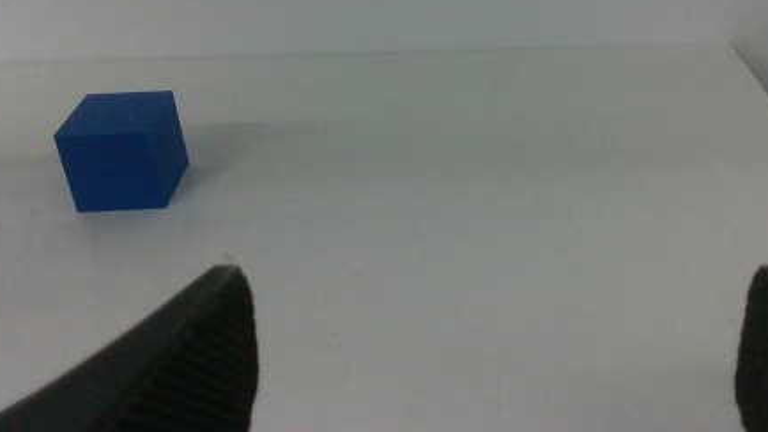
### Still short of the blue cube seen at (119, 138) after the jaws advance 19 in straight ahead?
no

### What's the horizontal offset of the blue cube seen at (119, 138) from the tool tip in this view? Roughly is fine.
Around 19 cm to the left.

